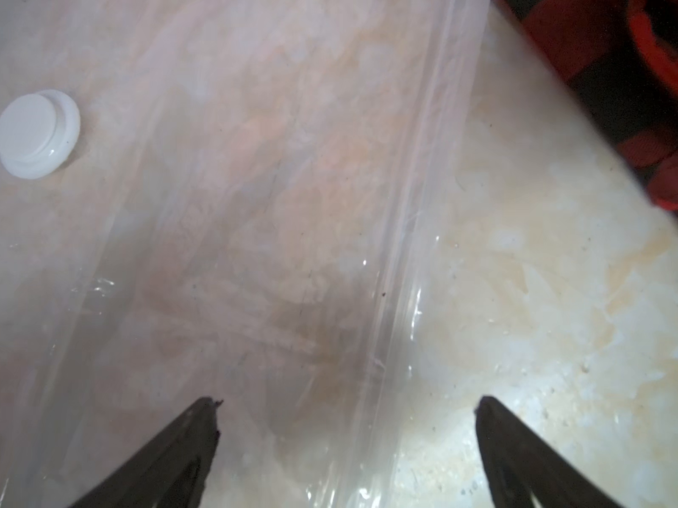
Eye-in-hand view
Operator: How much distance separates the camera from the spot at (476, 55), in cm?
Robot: 16.3
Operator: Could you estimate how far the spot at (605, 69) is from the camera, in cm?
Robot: 14.4
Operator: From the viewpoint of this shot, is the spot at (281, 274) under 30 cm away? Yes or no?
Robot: Yes
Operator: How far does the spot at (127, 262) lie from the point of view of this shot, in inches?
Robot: 6.6
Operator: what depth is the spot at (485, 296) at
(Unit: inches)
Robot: 5.7
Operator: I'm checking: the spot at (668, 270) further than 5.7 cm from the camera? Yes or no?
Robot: Yes
